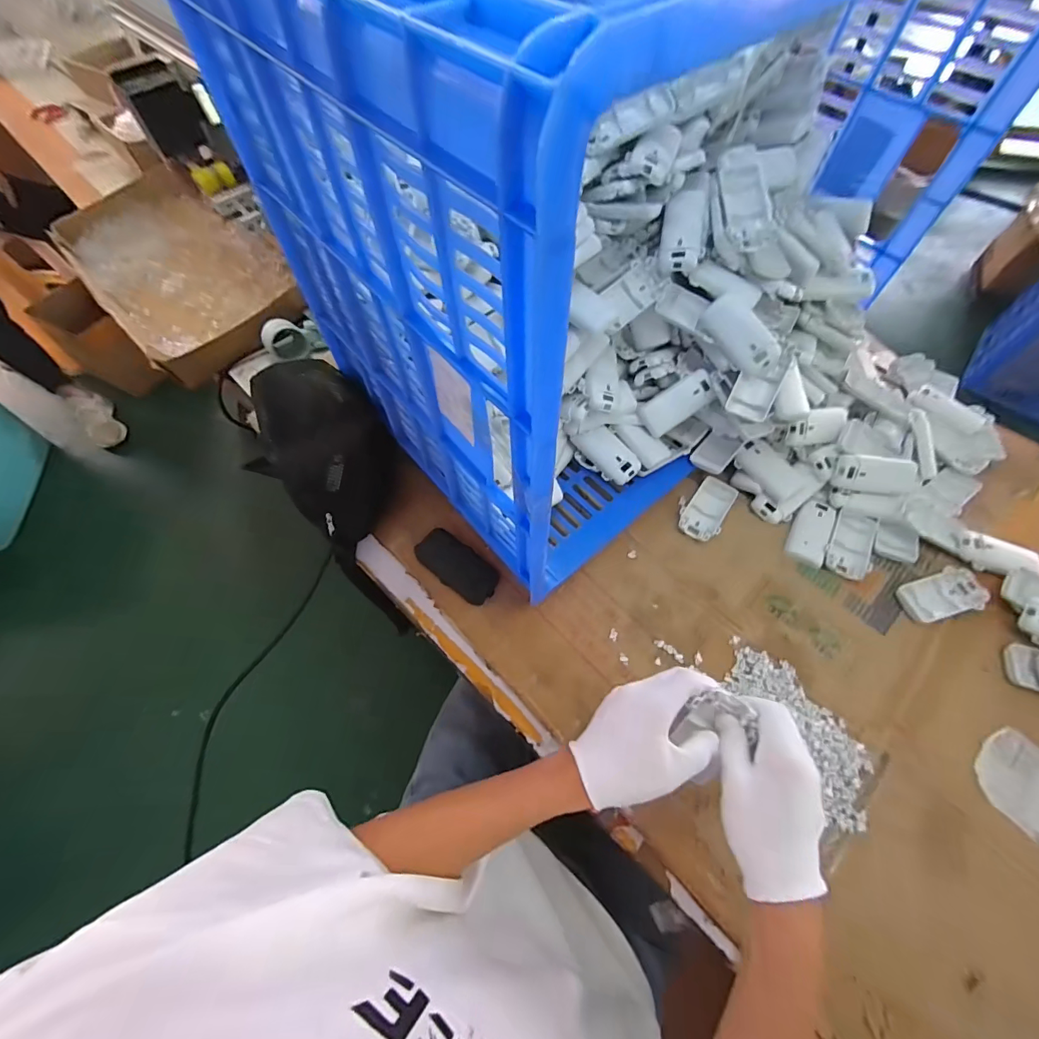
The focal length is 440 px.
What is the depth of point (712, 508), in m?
0.578
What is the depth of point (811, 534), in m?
0.559
